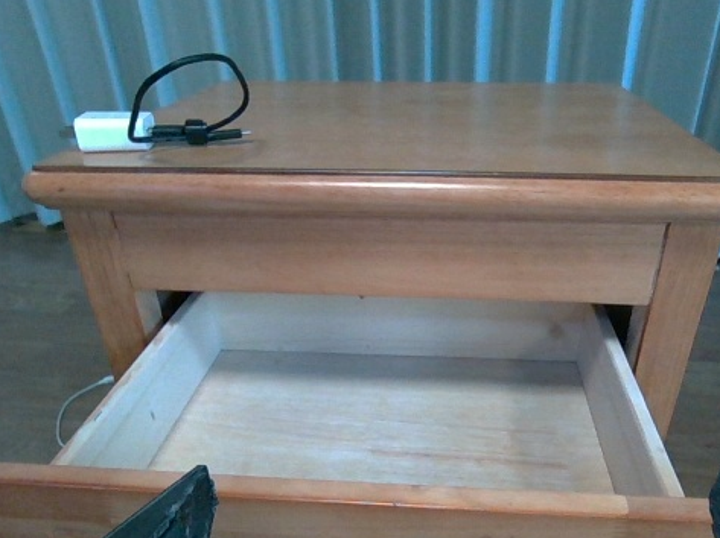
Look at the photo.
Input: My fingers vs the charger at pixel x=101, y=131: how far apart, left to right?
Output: left by 8.7 inches
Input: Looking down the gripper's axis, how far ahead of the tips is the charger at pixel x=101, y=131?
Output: 14.5 inches
